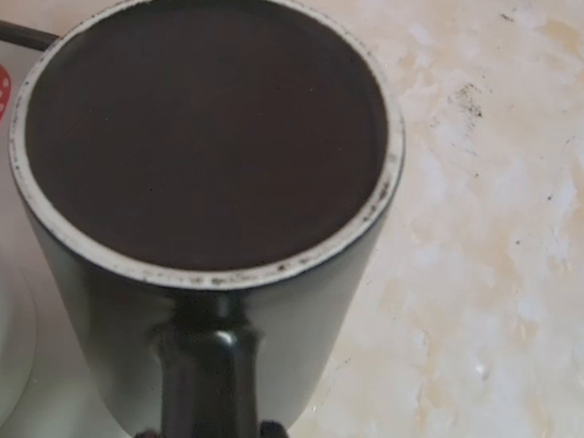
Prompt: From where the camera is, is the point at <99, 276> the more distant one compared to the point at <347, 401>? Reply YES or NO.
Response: NO.

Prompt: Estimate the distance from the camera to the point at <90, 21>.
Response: 11.5 cm.

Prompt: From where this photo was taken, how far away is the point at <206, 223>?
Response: 9.4 cm.

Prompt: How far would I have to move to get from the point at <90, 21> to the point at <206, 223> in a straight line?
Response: 5.8 cm.

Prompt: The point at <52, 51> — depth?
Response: 10.9 cm.

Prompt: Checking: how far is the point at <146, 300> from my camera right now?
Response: 8.9 cm.

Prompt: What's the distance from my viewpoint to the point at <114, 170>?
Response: 9.7 cm.

